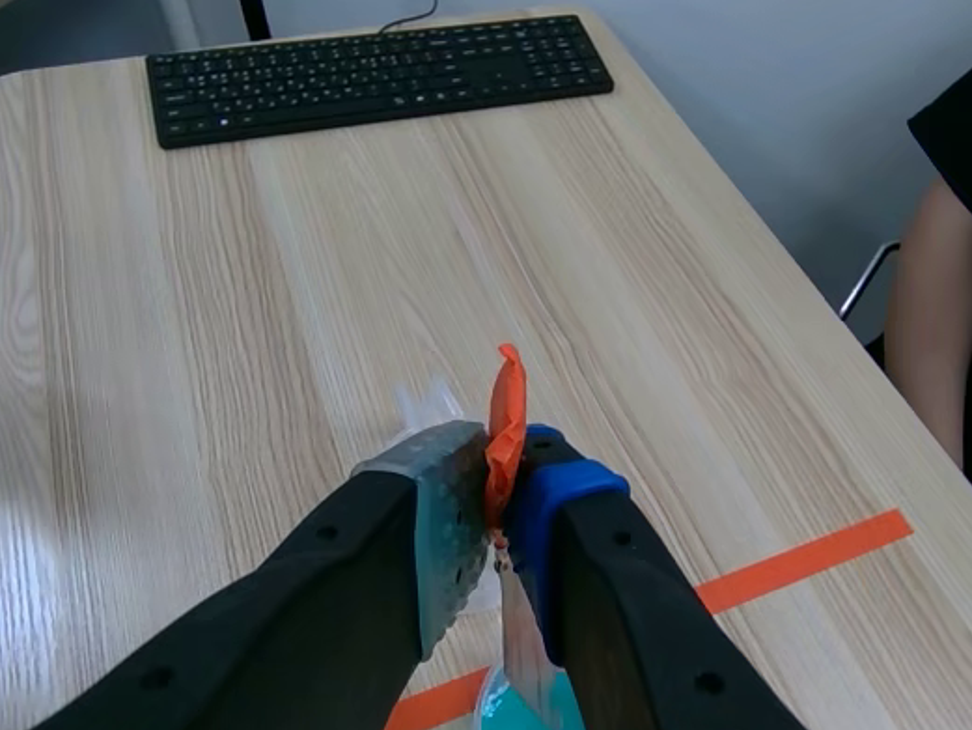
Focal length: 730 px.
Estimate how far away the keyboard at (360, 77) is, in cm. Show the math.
True span ≈ 41.6 cm
Edge pixels: (151, 104), (593, 48)
Apparent span = √((593 − 151)² + (104 − 48)²) = 446 px
Distance = focal length × true span / apparent span = 730 × 41.6 / 446 = 68.1 cm
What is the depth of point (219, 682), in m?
0.06
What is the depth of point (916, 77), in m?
0.77
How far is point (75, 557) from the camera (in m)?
0.42
